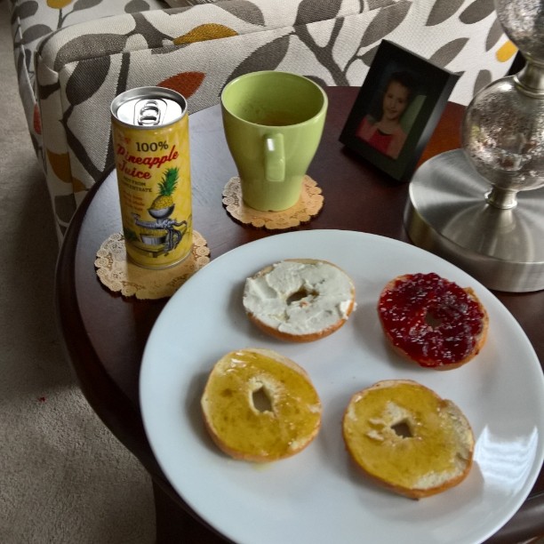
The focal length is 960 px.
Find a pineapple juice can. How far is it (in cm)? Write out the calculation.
Position in the image: (154, 174)
Opposite edges: (147, 87), (161, 267)
Span in pixels = √((161 − 147)² + (267 − 87)²) = 181 px
True span ≈ 13.3 cm
Depth = focal length × true span / span in pixels = 960 × 13.3 / 181 = 70.5 cm
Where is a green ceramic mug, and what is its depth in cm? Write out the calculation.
Position in the image: (273, 133)
Opposite edges: (271, 210), (275, 71)
Span in pixels = √((275 − 271)² + (210 − 71)²) = 139 px
True span ≈ 11.6 cm
Depth = focal length × true span / span in pixels = 960 × 11.6 / 139 = 80.1 cm
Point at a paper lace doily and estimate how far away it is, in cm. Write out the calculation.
Position in the image: (146, 277)
Opposite edges: (96, 271), (209, 261)
Span in pixels = √((209 − 96)² + (271 − 261)²) = 113 px
True span ≈ 9.0 cm
Depth = focal length × true span / span in pixels = 960 × 9.0 / 113 = 76.5 cm
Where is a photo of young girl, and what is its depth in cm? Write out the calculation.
Position in the image: (397, 109)
Opposite edges: (376, 166), (417, 54)
Span in pixels = √((417 − 376)² + (166 − 54)²) = 119 px
True span ≈ 10.6 cm
Depth = focal length × true span / span in pixels = 960 × 10.6 / 119 = 85.5 cm
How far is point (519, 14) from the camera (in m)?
0.699
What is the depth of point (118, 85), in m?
1.039
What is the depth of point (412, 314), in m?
0.708
